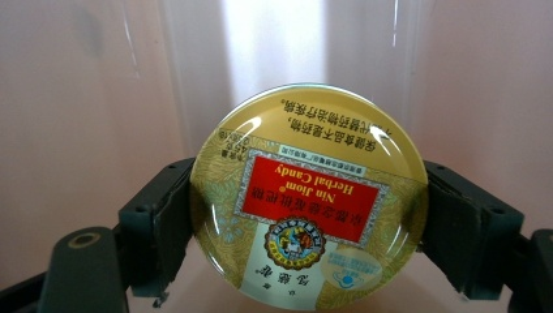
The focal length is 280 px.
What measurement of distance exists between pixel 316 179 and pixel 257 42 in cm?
11.8

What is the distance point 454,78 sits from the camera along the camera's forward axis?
0.167 meters

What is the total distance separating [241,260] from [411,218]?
1.78 inches

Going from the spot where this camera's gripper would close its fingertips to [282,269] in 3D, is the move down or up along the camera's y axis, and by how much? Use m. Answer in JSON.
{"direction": "down", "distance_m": 0.023}

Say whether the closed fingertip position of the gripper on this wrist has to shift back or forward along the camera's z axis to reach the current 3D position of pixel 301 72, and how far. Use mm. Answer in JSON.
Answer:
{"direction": "forward", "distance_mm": 54}

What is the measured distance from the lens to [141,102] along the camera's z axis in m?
0.172

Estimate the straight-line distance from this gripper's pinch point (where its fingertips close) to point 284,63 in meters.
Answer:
0.080

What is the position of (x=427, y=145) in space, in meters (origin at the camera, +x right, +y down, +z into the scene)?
(0.097, -0.007, 0.182)

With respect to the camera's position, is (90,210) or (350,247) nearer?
(350,247)

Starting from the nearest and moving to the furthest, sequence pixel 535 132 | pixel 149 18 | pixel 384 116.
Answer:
pixel 384 116
pixel 149 18
pixel 535 132

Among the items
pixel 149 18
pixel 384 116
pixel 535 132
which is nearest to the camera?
pixel 384 116

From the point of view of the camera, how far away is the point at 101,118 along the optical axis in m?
0.175

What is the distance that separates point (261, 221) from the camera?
0.072m

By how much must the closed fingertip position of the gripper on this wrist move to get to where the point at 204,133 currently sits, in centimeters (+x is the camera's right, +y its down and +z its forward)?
(-5.4, -2.1, 6.5)

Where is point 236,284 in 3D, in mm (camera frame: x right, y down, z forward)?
(-11, 35, 78)

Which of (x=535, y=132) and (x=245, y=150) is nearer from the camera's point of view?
(x=245, y=150)

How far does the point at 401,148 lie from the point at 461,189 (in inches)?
0.74

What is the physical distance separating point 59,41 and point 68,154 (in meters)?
0.069

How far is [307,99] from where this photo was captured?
0.215 ft

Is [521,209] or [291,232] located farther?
[521,209]

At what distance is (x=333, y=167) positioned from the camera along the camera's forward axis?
0.224ft

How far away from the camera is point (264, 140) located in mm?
68

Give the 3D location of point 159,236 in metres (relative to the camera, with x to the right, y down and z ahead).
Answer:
(-0.025, 0.018, 0.062)

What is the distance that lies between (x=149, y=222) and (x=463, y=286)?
0.239ft

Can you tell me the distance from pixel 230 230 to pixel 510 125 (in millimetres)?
195

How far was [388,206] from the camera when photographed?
70 millimetres

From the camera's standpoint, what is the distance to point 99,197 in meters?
0.191
